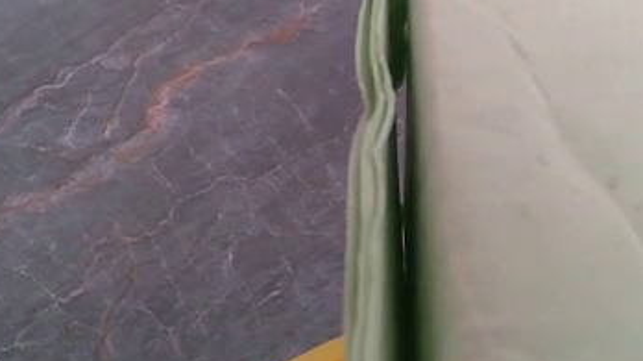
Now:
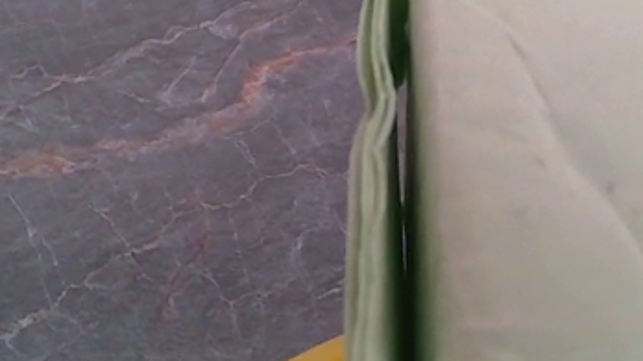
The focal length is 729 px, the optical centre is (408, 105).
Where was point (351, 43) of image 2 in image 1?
[251, 46]
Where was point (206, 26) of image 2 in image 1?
[97, 61]
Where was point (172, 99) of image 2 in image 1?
[75, 140]
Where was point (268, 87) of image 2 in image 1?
[172, 108]
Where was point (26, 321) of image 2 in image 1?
out of view
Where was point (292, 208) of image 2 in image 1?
[217, 222]
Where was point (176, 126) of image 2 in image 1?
[83, 167]
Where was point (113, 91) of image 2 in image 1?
[12, 147]
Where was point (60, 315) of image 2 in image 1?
out of view
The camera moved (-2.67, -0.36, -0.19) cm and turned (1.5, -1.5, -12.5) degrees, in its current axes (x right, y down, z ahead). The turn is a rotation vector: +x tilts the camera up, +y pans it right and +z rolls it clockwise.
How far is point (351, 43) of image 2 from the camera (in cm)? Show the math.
In image 1: (251, 46)
Lens distortion: small
With the camera's turn undone = (251, 46) rotated by (-1.5, 1.5, 12.5) degrees = (285, 35)
Parallax in x = 285 - 351 = -66 px
Pixels from centre = 285 - 408 = -123 px
Depth = (focal length × move right - pixels from centre × move ahead) / parallax = (729 × (-2.67) - (-123) × (-0.19)) / (-66) = (-1946.43 - 23.37) / (-66) = -1969.8 / (-66) = 29.8 cm
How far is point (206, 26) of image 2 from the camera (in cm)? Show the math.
In image 1: (97, 61)
Lens distortion: small
With the camera's turn undone = (97, 61) rotated by (-1.5, 1.5, 12.5) degrees = (134, 17)
Parallax in x = 134 - 206 = -72 px
Pixels from centre = 134 - 408 = -274 px
Depth = (focal length × move right - pixels from centre × move ahead) / parallax = (729 × (-2.67) - (-274) × (-0.19)) / (-72) = (-1946.43 - 52.06) / (-72) = -1998.49 / (-72) = 27.8 cm
